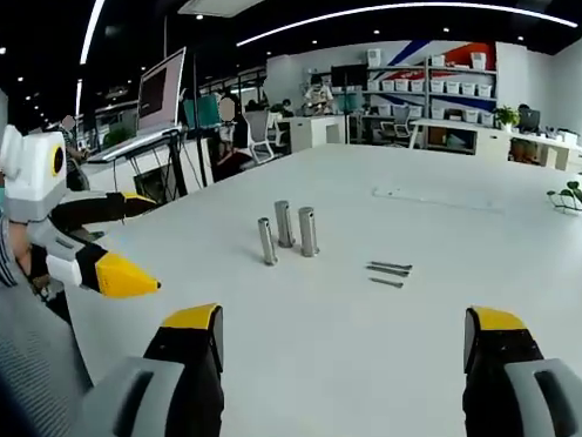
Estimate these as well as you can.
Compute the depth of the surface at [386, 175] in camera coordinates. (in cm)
63.8 cm
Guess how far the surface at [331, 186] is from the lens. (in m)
0.590 m
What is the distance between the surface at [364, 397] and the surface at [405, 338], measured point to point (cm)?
7.1 cm
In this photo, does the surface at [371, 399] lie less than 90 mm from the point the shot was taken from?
No
